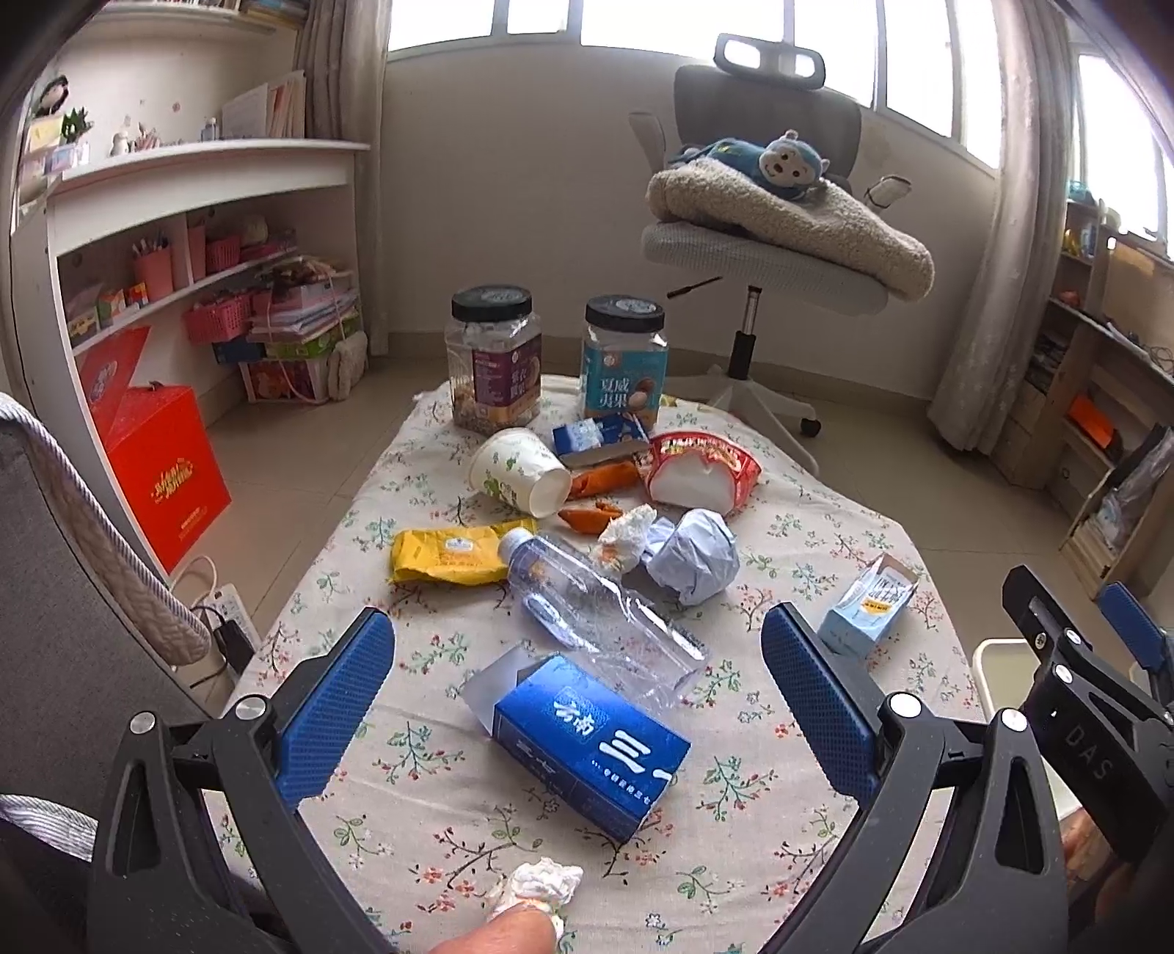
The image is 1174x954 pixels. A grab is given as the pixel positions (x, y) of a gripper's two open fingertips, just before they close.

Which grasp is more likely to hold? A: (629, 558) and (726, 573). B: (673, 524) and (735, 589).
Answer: B

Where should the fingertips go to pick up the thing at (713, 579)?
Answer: [[666, 528], [724, 593]]

